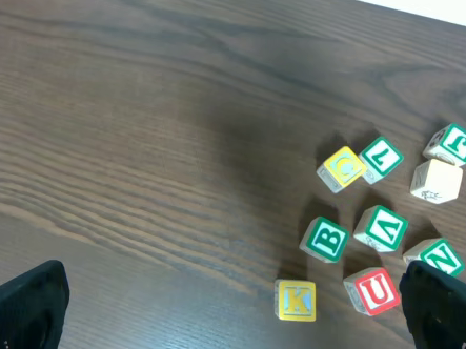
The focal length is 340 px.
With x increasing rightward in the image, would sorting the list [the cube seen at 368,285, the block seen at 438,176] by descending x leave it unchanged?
no
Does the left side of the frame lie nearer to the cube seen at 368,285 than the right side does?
no
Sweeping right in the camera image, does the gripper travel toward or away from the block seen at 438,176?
toward
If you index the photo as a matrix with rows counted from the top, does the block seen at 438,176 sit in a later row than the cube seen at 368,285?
no
